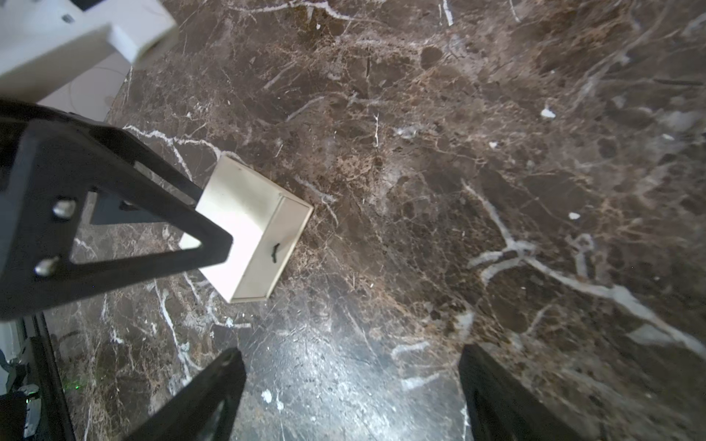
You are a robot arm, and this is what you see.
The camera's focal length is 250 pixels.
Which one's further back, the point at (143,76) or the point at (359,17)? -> My answer is the point at (143,76).
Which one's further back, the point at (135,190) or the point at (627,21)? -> My answer is the point at (627,21).
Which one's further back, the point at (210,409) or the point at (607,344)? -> My answer is the point at (607,344).
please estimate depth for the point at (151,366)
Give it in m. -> I'd estimate 0.242 metres.
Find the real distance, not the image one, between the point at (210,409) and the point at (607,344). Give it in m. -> Somewhere around 0.166 metres.
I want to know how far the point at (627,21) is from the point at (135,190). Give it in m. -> Close to 0.260 metres.
